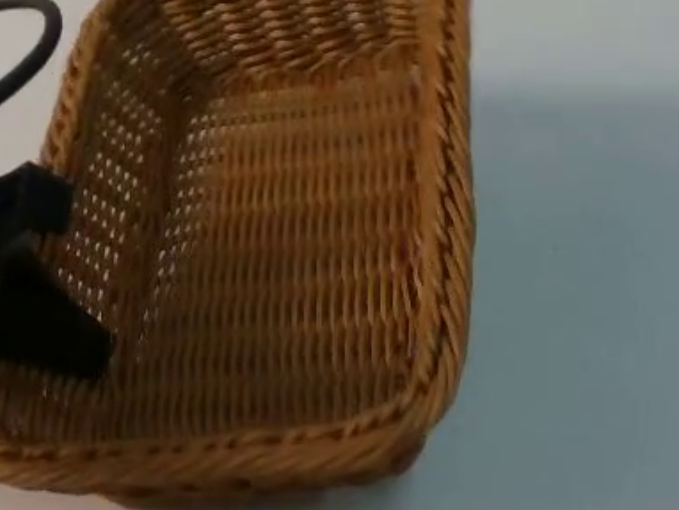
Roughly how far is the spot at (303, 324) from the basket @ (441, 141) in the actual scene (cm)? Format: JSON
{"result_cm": 11}
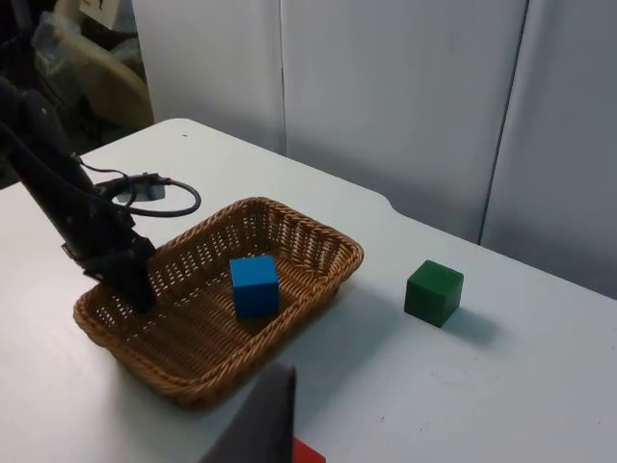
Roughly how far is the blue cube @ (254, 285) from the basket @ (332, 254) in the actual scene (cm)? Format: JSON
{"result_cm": 12}
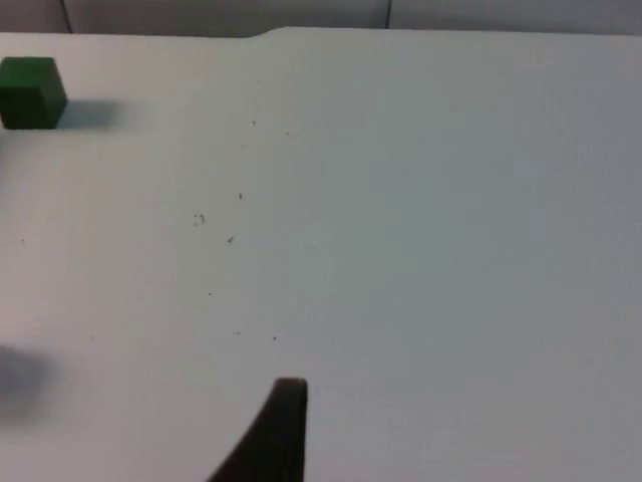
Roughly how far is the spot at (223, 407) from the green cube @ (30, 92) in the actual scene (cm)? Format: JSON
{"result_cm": 37}
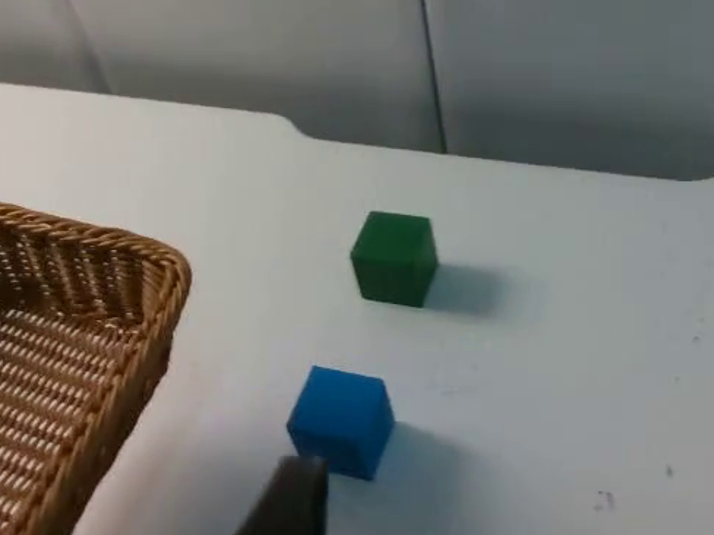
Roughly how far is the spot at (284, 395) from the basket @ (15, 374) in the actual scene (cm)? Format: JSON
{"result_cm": 18}
